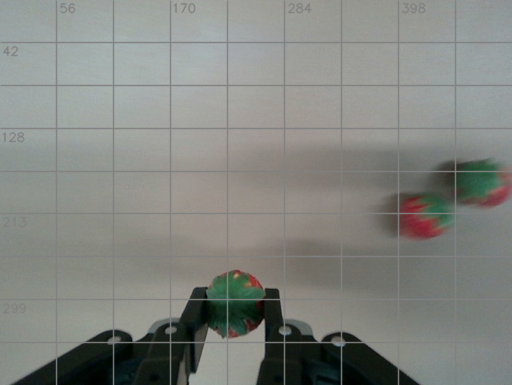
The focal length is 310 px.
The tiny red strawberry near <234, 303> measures 2.6 centimeters across.
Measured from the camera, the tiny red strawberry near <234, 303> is 13.7 centimeters away.
